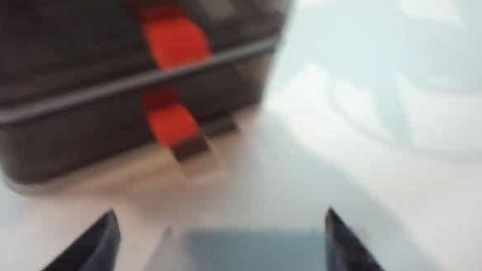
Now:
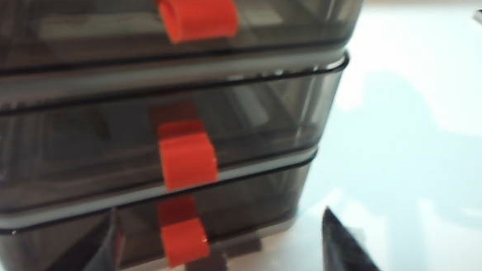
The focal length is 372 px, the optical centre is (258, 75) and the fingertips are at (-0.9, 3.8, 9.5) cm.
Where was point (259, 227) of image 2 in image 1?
[233, 111]
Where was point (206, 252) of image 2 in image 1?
[195, 132]
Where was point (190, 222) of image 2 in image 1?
[176, 108]
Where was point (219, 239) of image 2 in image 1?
[199, 123]
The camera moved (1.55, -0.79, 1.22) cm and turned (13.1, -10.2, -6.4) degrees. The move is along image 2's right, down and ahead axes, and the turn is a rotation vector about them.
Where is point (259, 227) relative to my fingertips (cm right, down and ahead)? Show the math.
In image 1: (233, 111)
Lens distortion: small
Without the rotation = (233, 111) rotated by (-13.1, 10.2, 6.4) degrees = (291, 201)
Parallax in x = 291 - 259 = 32 px
Pixels from centre = 291 - 258 = 33 px
Depth = (focal length * move right - pixels from centre * move ahead) / parallax = (372 * 1.55 - 33 * 1.22) / 32 = (576.6 - 40.26) / 32 = 536.34 / 32 = 16.8 cm
Right of the camera = (x - centre x) * depth / focal length = (259 - 258) * 16.8 / 372 = 0.0 cm
Down from the camera = (y - centre y) * depth / focal length = (227 - 75) * 16.8 / 372 = 6.9 cm
Offset = (right, down, depth) - fingertips = (0.0, 6.9, 16.8) - (-0.9, 3.8, 9.5) = (0.9, 3.1, 7.3) cm
Between the fingers? no
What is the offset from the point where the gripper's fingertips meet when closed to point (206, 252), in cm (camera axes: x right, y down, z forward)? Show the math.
In image 1: (195, 132)
Lens distortion: small
Without the rotation = (195, 132) rotated by (-13.1, 10.2, 6.4) degrees = (249, 218)
Parallax in x = 249 - 206 = 43 px
Pixels from centre = 249 - 258 = -9 px
Depth = (focal length * move right - pixels from centre * move ahead) / parallax = (372 * 1.55 - (-9) * 1.22) / 43 = (576.6 - (-10.98)) / 43 = 587.58 / 43 = 13.7 cm
Right of the camera = (x - centre x) * depth / focal length = (206 - 258) * 13.7 / 372 = -1.9 cm
Down from the camera = (y - centre y) * depth / focal length = (252 - 75) * 13.7 / 372 = 6.5 cm
Offset = (right, down, depth) - fingertips = (-1.9, 6.5, 13.7) - (-0.9, 3.8, 9.5) = (-1.0, 2.7, 4.2) cm
Between the fingers? no
